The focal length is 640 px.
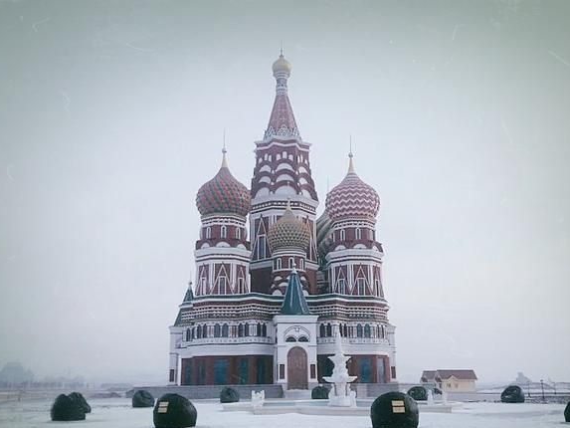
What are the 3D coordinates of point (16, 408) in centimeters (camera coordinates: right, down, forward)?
(-797, 577, 1915)

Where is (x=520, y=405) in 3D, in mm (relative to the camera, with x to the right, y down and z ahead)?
(9990, 8115, 27074)

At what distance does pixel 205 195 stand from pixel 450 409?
24.9 metres

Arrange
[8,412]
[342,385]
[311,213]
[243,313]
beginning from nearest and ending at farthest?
[8,412] → [342,385] → [243,313] → [311,213]

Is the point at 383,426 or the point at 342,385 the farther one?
the point at 342,385

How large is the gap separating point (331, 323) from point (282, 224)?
24.1 ft

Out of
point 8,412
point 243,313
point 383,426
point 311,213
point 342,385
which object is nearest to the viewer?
point 383,426

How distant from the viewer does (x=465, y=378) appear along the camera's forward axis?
46114 millimetres

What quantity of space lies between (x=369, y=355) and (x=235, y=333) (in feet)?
28.1

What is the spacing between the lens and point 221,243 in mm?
42403

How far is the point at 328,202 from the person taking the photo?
46.4 meters

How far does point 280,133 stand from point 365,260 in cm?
1178

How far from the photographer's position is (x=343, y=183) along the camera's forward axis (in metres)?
46.3

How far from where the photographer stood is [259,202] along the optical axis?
46967 mm

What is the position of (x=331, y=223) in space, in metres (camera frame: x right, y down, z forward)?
(3.47, 0.70, 47.65)

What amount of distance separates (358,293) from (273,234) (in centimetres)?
696

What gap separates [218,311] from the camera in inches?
1575

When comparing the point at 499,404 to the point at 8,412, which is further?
the point at 499,404

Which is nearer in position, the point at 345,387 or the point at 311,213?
the point at 345,387

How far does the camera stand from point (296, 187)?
46.7 m

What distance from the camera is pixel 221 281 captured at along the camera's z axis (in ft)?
137

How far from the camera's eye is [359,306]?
41.7 metres

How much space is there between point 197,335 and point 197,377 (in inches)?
100
